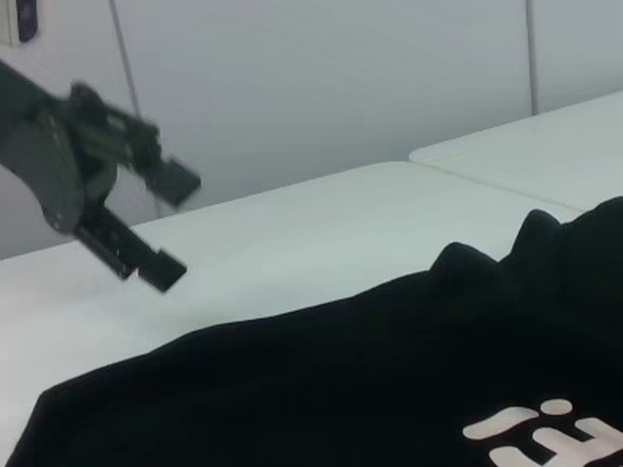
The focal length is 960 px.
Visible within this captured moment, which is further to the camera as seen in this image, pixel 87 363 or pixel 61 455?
pixel 87 363

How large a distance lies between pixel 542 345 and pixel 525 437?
0.07 metres

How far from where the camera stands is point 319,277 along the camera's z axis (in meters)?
0.63

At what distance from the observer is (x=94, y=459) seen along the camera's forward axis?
16.69 inches

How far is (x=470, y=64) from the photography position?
975mm

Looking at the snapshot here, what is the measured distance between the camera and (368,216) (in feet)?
2.42

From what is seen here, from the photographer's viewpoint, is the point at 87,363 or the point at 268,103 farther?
the point at 268,103

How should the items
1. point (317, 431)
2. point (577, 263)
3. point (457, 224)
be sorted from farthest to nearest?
point (457, 224) > point (577, 263) > point (317, 431)

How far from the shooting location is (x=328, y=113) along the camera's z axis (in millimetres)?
931

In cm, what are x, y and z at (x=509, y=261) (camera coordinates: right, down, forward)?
(11.1, 1.6, 53.3)

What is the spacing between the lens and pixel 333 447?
1.324 ft

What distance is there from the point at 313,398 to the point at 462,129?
0.60 metres

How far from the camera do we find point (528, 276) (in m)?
0.51

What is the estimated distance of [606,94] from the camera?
3.442 feet

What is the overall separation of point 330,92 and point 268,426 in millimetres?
548

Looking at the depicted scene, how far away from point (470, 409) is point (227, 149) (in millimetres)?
532

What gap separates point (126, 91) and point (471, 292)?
18.17 inches

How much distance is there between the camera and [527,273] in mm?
512

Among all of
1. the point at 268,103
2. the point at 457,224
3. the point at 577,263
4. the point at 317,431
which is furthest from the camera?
the point at 268,103

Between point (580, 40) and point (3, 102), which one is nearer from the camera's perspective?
point (3, 102)

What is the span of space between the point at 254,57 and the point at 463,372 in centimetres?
51.5

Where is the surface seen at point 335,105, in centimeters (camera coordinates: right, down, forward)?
(2.3, -12.4, 93.2)

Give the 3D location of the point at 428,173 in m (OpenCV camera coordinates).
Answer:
(0.102, -0.053, 0.834)
